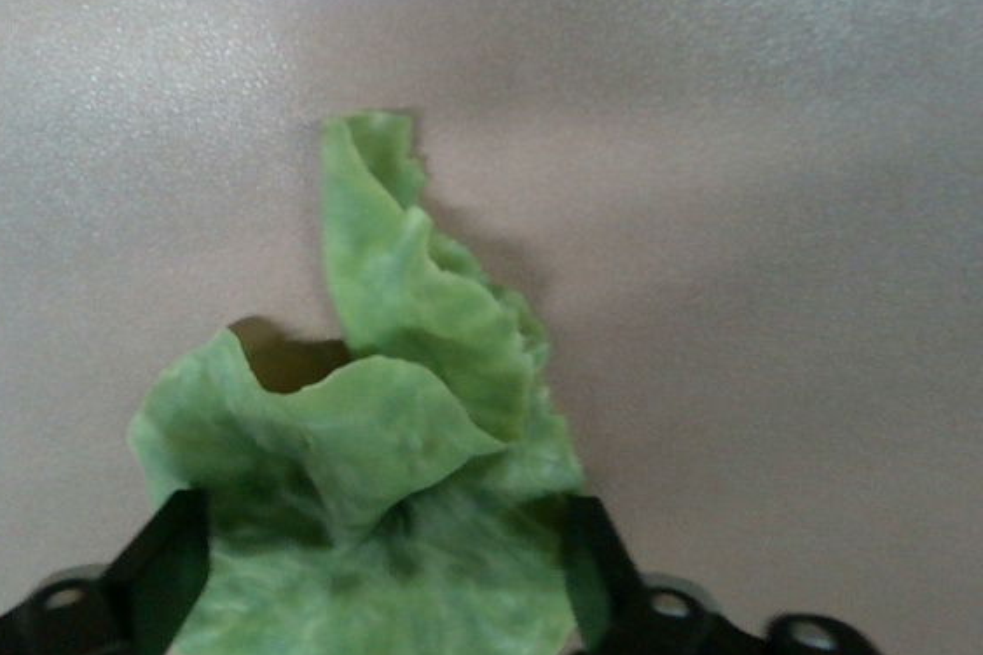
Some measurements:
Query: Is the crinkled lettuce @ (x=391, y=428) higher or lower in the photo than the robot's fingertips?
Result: higher
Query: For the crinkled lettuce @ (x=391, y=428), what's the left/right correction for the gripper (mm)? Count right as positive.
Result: 4
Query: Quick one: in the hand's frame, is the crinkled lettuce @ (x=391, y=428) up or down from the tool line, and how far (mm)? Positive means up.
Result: 39
